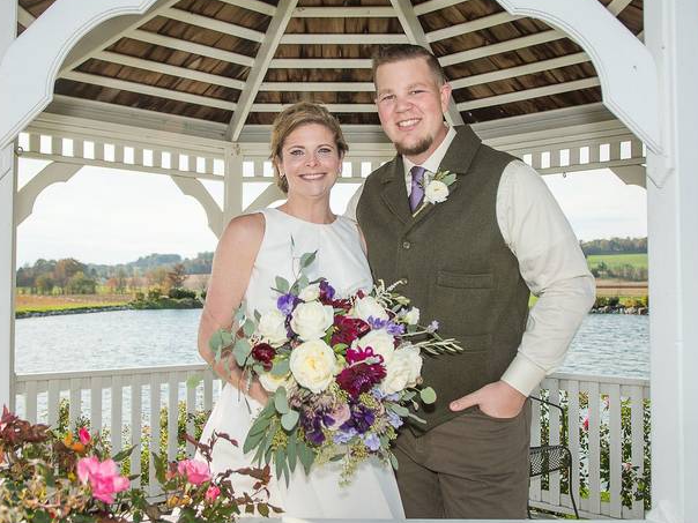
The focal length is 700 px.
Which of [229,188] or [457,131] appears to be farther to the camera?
[229,188]

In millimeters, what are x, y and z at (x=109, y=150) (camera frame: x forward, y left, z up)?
(5280, 1823, 845)

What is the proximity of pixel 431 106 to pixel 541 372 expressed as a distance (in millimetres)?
1023

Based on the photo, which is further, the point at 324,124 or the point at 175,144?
the point at 175,144

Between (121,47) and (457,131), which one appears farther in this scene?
(121,47)

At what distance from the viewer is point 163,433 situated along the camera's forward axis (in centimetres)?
592

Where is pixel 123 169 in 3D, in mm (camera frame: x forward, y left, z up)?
(5273, 1714, 703)

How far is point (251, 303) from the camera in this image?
2.62 meters

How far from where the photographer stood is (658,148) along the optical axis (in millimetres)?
2104

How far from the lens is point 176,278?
64.7 ft

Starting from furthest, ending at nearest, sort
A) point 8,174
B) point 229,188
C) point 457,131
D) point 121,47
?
point 229,188
point 121,47
point 457,131
point 8,174

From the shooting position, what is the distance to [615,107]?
2.09 m

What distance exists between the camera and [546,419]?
533cm

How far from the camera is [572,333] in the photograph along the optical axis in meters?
2.35

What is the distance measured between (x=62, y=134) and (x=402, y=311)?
12.2 ft

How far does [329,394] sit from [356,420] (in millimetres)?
121

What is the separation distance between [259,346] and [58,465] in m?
0.57

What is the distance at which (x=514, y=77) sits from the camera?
5.06 m

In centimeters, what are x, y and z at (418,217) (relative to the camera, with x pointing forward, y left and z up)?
(255, -25, 16)

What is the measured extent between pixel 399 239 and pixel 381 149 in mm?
3093

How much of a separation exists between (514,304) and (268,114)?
11.6 ft

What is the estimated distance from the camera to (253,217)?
2702mm

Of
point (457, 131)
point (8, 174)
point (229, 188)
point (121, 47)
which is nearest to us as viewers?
point (8, 174)
